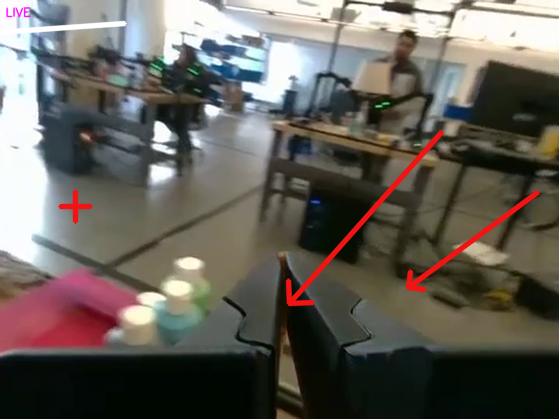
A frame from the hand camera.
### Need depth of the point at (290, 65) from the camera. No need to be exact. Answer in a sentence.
I'd estimate 4.9 m.

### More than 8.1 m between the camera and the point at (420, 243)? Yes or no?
no

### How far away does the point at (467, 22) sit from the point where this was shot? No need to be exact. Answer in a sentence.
The camera is 4.0 m from the point at (467, 22).

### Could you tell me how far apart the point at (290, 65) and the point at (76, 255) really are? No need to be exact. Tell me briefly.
roughly 3.7 m

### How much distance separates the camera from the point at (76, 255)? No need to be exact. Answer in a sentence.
The camera is 2.2 m from the point at (76, 255).

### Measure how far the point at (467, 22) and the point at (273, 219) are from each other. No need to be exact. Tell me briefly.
Looks like 2.9 m.

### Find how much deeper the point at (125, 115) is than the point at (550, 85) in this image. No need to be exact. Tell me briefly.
Roughly 1.1 m farther from the camera.

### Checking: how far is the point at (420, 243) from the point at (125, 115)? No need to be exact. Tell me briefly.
roughly 3.0 m

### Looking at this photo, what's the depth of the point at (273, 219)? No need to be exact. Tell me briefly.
Somewhere near 3.4 m.

